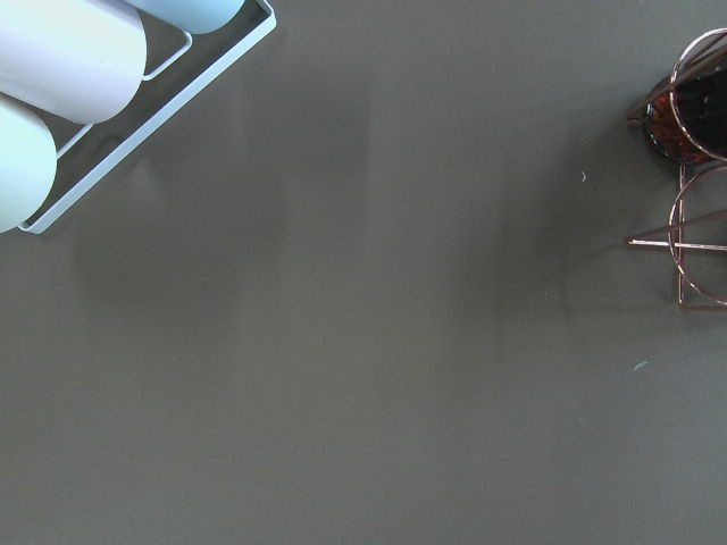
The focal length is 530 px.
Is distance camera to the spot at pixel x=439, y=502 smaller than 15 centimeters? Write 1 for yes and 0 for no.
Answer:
0
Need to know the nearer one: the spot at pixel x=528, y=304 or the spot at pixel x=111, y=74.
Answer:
The spot at pixel x=111, y=74
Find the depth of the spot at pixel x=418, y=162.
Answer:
Approx. 37.9 centimeters
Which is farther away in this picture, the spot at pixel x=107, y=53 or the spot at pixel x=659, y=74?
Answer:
The spot at pixel x=659, y=74
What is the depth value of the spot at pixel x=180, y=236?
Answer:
Approx. 37.2 centimeters
